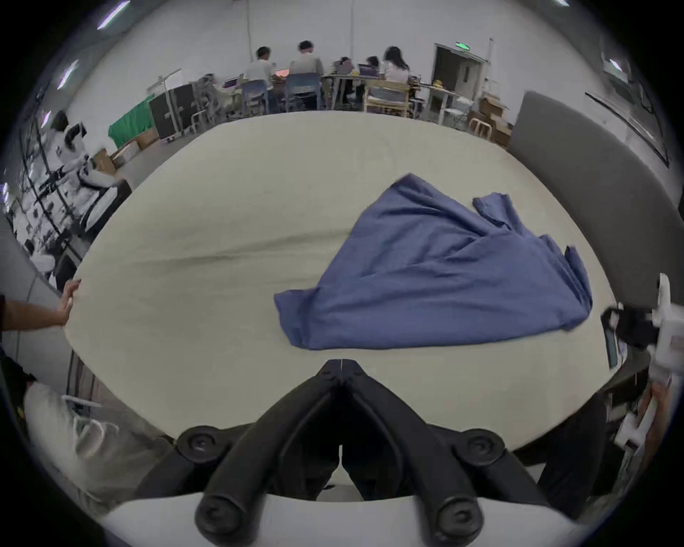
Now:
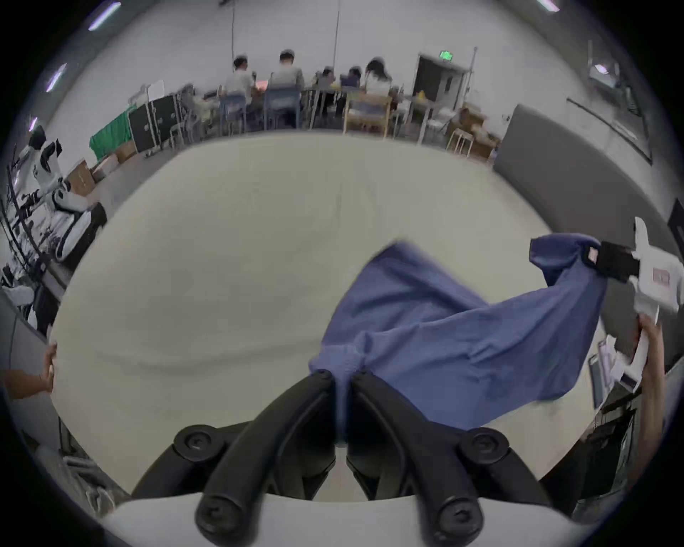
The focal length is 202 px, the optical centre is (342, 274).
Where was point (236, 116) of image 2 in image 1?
[258, 102]
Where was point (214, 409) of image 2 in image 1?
[248, 295]
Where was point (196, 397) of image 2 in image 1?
[231, 287]
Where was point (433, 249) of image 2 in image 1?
[445, 192]
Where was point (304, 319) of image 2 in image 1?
[336, 226]
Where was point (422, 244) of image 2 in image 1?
[435, 188]
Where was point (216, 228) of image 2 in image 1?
[257, 173]
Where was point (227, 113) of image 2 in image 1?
[249, 99]
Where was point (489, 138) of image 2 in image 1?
[509, 127]
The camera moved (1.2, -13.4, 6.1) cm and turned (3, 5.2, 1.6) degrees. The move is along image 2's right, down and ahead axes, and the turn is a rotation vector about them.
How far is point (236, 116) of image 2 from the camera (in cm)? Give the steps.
In image 1: (258, 102)
Lens distortion: too large to triangulate
Estimated depth ≈ 221.2 cm
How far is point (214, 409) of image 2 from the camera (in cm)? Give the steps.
In image 1: (248, 295)
Lens distortion: too large to triangulate
Estimated depth ≈ 19.8 cm
